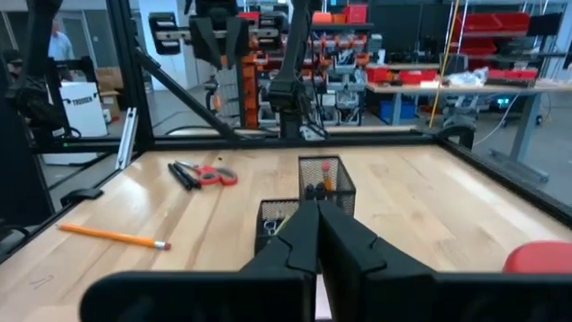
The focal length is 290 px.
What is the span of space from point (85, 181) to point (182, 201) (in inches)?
91.21

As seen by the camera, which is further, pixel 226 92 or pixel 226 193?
pixel 226 92

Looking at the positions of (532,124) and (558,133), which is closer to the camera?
(532,124)

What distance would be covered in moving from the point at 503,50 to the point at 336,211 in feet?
13.911

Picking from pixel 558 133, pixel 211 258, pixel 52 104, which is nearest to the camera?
pixel 211 258

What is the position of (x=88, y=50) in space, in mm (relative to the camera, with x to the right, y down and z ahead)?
(-2579, -1450, 3786)

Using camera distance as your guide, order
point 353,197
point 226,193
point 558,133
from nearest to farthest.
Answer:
point 353,197 < point 226,193 < point 558,133

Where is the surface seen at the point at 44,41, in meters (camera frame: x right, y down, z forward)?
(-0.500, -0.247, 0.601)

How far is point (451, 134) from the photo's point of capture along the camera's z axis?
0.697 m

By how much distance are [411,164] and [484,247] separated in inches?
10.21

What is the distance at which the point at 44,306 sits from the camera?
0.283 meters

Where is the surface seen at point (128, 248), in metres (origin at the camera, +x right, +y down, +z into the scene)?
(-0.196, 0.109, 0.362)

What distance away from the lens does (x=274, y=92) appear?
0.668 meters

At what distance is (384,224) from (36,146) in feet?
2.575

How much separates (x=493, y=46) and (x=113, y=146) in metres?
4.112

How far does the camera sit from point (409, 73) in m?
2.176

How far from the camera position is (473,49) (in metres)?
3.382

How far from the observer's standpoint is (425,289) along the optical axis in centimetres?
3.5

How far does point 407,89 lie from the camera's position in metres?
2.044

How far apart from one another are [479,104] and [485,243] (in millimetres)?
3751

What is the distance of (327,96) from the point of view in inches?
82.23

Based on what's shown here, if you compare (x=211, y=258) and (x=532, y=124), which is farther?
(x=532, y=124)

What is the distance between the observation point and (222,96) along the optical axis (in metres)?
2.535
